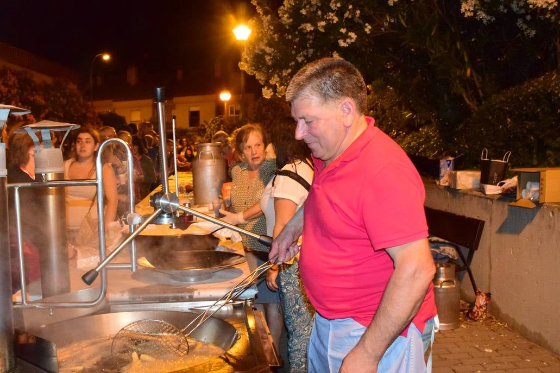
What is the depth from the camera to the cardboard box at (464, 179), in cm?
647.3
